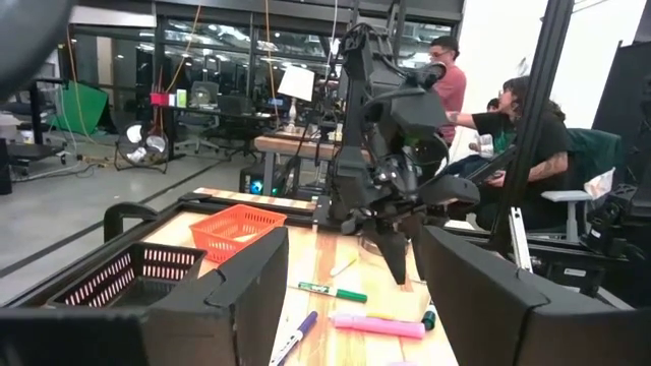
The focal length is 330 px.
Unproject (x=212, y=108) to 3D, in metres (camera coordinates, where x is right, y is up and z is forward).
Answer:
(-1.329, 0.899, 3.779)

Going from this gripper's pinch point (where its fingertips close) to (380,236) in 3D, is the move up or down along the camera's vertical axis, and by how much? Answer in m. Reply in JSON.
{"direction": "down", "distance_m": 0.044}

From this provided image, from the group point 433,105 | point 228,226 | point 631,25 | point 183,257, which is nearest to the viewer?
point 433,105

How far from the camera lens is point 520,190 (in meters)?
0.69

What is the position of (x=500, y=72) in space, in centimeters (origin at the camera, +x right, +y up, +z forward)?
(192.2, 126.2, 362.6)

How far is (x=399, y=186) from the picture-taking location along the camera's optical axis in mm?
387

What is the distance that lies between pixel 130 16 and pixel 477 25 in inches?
163.88

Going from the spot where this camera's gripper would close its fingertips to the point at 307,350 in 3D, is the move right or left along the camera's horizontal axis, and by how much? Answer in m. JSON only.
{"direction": "left", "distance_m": 0.033}

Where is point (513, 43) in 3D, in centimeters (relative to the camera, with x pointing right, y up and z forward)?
(199.8, 154.4, 351.6)

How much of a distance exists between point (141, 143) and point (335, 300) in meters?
3.92

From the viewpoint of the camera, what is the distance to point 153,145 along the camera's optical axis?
12.368 ft

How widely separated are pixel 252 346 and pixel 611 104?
333.5 centimetres

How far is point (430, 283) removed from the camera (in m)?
0.10

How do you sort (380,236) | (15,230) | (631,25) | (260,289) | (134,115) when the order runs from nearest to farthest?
(260,289), (380,236), (15,230), (631,25), (134,115)

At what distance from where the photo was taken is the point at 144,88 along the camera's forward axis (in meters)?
4.17

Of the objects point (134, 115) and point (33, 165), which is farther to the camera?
point (134, 115)

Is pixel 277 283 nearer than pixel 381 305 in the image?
Yes

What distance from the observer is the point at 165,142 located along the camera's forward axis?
383.0cm

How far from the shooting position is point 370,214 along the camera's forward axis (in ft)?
1.39

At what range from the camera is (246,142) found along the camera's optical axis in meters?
4.66

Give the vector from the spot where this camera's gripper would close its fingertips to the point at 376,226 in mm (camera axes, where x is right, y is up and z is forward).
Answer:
(53, -32, 313)

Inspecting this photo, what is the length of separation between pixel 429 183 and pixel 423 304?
0.23m

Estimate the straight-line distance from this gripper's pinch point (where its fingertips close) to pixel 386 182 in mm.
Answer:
280

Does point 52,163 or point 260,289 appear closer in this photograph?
point 260,289

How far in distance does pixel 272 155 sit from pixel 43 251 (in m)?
1.61

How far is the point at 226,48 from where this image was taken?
411.4cm

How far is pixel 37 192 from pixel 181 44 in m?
2.31
